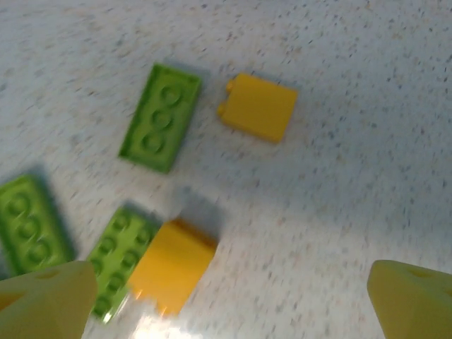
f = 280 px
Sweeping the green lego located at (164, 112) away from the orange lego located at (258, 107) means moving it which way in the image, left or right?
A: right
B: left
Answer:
B
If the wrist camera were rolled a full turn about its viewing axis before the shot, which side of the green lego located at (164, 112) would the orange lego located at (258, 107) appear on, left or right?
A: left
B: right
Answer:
B
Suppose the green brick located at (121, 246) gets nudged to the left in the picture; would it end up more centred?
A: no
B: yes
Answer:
A
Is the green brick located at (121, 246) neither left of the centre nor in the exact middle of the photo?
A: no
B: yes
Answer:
A
